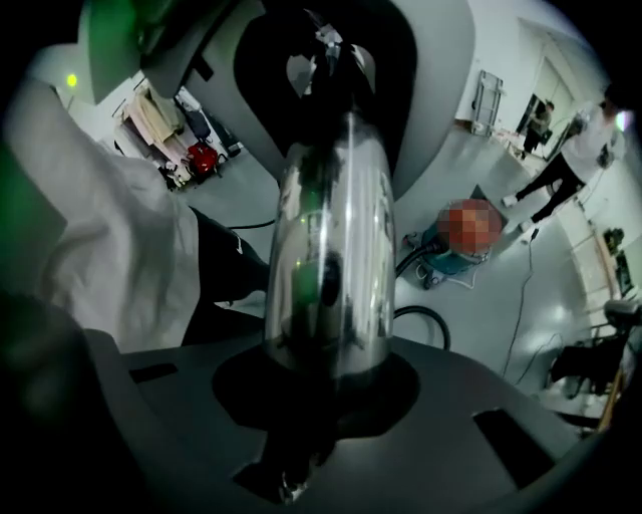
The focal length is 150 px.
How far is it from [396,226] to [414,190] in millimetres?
441

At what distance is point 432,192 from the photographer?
3.491 feet

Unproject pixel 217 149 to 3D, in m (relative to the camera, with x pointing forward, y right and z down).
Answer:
(1.616, -1.361, -1.387)

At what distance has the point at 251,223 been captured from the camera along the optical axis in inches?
47.44

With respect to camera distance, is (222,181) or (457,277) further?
(222,181)

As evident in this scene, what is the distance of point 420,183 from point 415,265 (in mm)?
792

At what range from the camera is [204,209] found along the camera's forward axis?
1.441 m

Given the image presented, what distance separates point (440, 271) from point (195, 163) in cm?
263.8

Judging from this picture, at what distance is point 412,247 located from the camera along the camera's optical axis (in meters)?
0.902

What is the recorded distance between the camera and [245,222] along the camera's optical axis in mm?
1223

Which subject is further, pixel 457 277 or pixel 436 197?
pixel 436 197

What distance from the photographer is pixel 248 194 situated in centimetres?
138.6

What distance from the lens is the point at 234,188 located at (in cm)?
148.5

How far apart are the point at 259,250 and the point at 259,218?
311 mm

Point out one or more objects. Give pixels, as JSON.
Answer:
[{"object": "tube", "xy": [336, 262]}]

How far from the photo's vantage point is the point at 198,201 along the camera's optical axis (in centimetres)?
154.5

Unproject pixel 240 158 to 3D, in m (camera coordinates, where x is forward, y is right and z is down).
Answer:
(1.785, -1.066, -1.287)

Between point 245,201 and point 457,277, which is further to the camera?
point 245,201
